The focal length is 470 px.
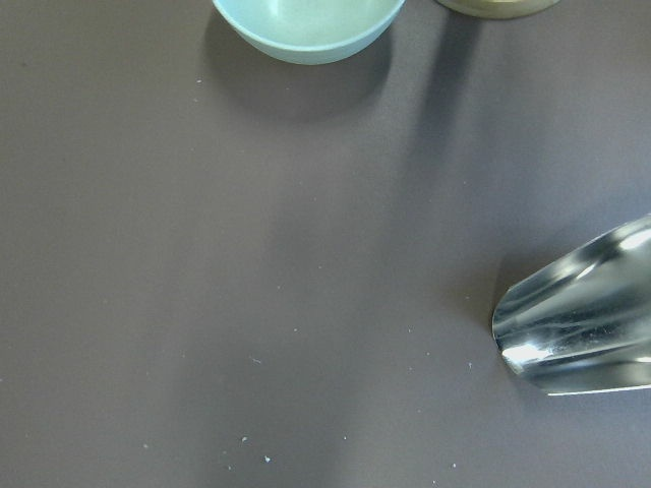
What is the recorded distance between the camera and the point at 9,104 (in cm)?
34.0

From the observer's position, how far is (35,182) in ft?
1.088

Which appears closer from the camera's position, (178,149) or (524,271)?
(524,271)

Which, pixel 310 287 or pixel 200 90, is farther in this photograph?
pixel 200 90

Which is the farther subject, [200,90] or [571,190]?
[200,90]

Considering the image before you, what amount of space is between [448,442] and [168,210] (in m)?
0.240

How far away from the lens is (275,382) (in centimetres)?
30.8

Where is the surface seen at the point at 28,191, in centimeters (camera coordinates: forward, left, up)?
(33.1, 21.0, 3.6)

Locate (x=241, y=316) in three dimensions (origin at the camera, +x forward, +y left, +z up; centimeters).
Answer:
(31.4, 5.7, -5.0)

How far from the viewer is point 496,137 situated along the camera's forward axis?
322 millimetres

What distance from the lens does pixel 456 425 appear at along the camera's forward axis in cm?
30.0

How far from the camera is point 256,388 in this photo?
0.308 meters

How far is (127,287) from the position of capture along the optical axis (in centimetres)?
32.0

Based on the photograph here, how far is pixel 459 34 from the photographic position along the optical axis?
33.2 cm

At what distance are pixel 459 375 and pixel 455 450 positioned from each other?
0.047 metres

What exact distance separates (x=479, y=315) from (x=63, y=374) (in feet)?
0.916

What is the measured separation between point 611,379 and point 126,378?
0.305 meters

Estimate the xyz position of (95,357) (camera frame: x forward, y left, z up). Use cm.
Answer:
(31.5, 15.5, -7.7)

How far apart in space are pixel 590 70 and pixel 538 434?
247mm

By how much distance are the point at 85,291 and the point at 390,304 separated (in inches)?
8.13

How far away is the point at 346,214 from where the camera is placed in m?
0.320
